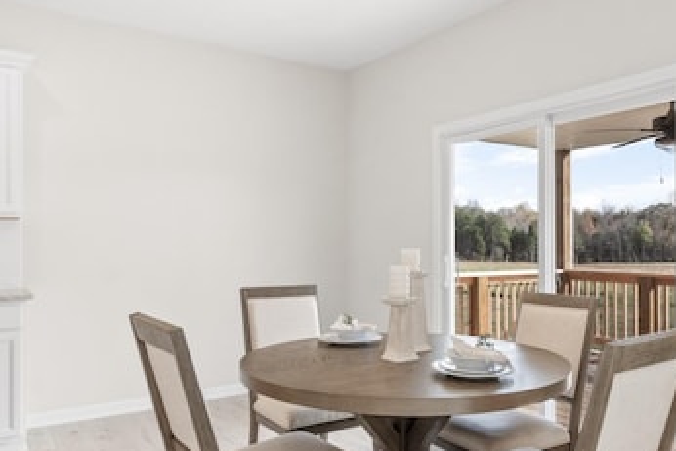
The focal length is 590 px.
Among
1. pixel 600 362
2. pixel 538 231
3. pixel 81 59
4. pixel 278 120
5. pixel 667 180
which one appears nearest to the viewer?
pixel 600 362

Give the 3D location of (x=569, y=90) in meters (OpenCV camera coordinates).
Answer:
(1.26, -0.73, 3.15)

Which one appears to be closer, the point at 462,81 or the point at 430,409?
the point at 430,409

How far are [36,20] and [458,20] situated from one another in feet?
8.74

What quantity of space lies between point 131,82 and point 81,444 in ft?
7.72

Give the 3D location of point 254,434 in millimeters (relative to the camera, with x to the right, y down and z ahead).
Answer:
(-392, 1018, 2862)

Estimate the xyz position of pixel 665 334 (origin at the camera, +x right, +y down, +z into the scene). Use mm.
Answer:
(769, 257, 1310)

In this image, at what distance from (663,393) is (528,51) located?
2494 mm

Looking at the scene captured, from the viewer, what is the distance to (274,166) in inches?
189

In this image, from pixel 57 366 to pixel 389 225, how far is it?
8.10 ft

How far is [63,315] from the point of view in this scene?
3965 mm

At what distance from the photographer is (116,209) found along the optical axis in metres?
4.16

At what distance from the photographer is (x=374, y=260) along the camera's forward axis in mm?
4741

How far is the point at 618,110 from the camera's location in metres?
2.99

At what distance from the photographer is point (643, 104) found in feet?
9.41

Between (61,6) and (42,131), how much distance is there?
0.78 metres

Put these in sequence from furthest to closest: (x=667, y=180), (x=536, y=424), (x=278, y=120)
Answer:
(x=278, y=120) > (x=667, y=180) > (x=536, y=424)

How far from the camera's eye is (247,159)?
184 inches

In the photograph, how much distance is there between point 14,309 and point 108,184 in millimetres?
1058

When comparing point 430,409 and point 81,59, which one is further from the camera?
point 81,59

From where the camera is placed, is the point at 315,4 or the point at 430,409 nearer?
the point at 430,409

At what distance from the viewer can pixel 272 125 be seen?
4804 mm

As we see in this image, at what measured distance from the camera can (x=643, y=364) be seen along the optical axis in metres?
1.28
